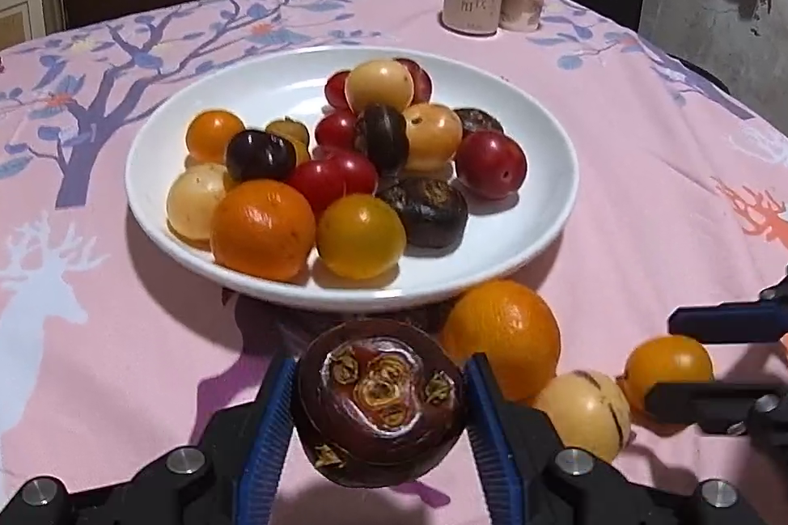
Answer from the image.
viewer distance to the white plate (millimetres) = 344
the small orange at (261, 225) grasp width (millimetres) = 44
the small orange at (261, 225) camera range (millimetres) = 194
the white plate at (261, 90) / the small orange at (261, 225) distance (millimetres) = 187
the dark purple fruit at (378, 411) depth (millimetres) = 102
